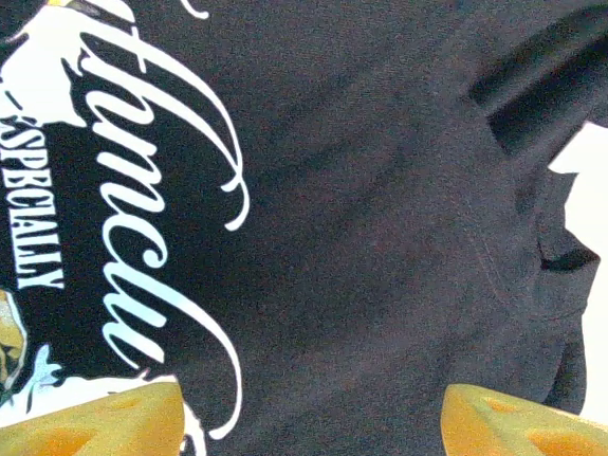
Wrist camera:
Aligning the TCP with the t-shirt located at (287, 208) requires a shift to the left.
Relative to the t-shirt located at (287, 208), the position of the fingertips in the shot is lower.
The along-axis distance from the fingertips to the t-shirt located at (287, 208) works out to 8.2 cm.
